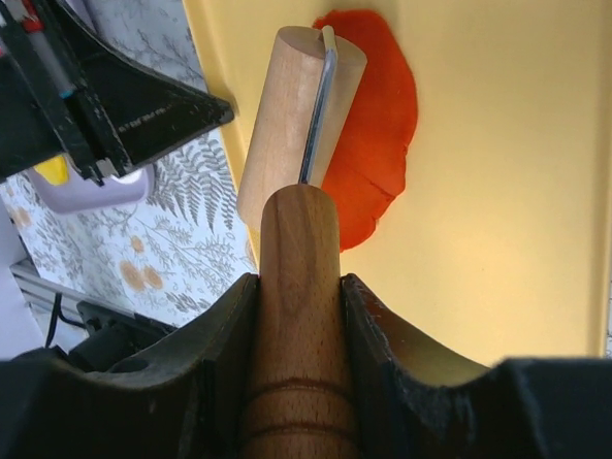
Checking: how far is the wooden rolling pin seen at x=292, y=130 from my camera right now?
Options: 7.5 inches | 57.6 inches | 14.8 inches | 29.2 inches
7.5 inches
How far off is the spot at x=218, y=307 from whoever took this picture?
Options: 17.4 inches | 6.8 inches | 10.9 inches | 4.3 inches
4.3 inches
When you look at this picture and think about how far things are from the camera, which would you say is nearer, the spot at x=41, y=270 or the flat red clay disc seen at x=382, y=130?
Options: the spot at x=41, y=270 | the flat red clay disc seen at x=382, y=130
the flat red clay disc seen at x=382, y=130
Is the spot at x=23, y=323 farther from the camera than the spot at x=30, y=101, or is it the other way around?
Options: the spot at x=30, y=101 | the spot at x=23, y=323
the spot at x=23, y=323
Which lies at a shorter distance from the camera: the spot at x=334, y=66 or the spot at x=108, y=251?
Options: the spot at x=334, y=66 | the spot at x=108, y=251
the spot at x=334, y=66
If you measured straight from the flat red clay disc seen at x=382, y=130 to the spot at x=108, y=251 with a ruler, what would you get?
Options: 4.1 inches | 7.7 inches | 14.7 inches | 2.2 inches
14.7 inches
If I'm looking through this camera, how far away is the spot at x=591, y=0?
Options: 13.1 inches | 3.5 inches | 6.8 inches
6.8 inches
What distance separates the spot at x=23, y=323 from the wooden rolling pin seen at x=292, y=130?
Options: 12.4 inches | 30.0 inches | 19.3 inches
30.0 inches
